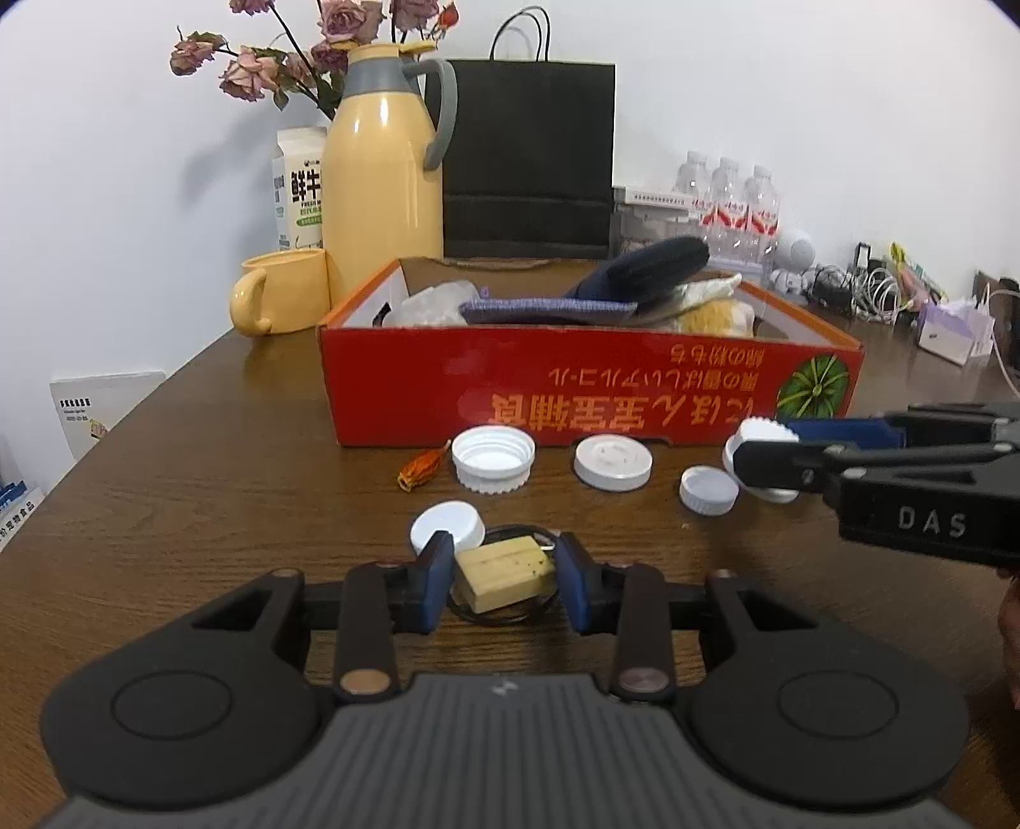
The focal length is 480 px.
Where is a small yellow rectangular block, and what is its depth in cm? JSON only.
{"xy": [503, 572], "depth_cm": 15.3}
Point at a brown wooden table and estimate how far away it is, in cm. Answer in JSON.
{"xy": [190, 484], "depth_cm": 22.4}
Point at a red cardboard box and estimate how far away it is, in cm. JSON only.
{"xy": [592, 389], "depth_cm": 24.4}
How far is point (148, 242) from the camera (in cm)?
64.9
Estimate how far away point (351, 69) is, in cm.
39.1
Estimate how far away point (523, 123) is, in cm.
53.3
